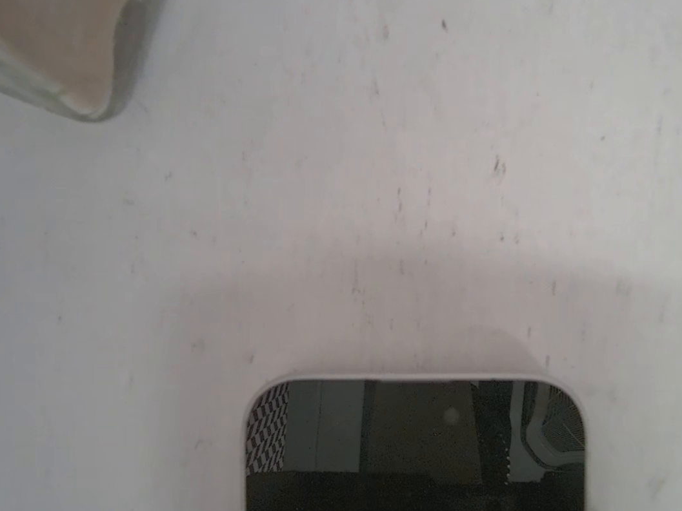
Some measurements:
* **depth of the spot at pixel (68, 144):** 11.7 cm
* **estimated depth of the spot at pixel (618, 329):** 8.9 cm
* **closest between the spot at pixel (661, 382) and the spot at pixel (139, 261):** The spot at pixel (661, 382)
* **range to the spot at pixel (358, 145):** 10.6 cm
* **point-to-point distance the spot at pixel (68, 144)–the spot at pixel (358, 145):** 6.7 cm
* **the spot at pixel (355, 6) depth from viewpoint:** 11.1 cm
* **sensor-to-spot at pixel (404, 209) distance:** 10.2 cm
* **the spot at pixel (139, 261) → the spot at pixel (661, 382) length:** 12.3 cm
